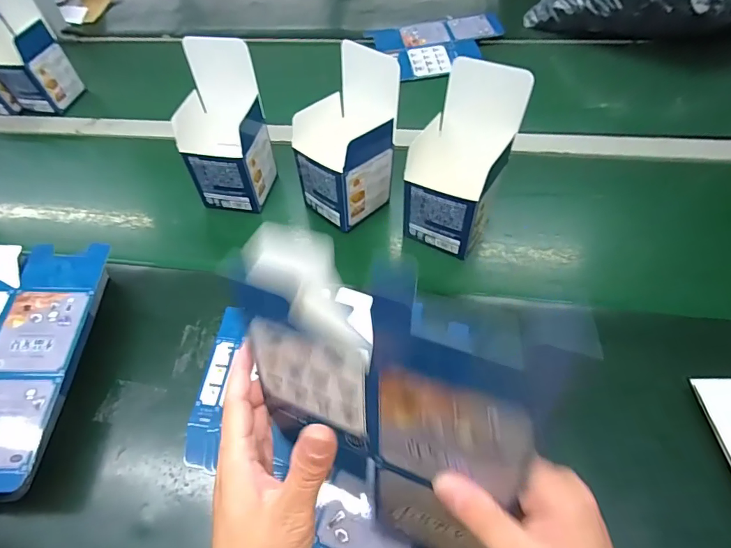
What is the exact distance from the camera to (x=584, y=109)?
85.1 centimetres

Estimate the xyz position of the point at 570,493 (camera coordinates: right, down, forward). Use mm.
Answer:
(98, 106, 205)

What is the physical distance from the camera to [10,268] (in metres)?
0.418

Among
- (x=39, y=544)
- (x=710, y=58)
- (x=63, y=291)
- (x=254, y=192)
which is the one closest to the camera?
(x=39, y=544)

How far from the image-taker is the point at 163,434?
0.386m

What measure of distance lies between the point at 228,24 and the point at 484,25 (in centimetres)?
48.5

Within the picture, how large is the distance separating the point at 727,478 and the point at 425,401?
322 mm

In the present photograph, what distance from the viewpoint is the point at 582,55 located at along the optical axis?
774 millimetres

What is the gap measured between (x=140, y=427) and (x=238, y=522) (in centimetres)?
23.6

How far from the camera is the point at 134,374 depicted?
1.368 ft

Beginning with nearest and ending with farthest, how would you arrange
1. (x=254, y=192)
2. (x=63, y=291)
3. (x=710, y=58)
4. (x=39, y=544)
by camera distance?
(x=39, y=544)
(x=63, y=291)
(x=254, y=192)
(x=710, y=58)

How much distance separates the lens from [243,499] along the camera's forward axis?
212mm

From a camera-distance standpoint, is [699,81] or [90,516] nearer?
[90,516]

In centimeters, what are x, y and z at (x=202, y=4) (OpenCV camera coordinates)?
(-34.5, -56.8, 85.9)

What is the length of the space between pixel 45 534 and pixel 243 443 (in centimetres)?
27.1

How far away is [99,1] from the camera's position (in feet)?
2.759

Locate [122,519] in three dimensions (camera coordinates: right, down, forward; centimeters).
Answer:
(-20.9, 21.0, 34.6)

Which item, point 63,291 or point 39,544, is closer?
point 39,544

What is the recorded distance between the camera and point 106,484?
36.2 cm

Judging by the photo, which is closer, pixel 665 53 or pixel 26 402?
pixel 26 402

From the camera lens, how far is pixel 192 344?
43.6cm

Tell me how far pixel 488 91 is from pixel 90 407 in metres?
0.498

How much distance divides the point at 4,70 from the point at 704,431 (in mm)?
1000
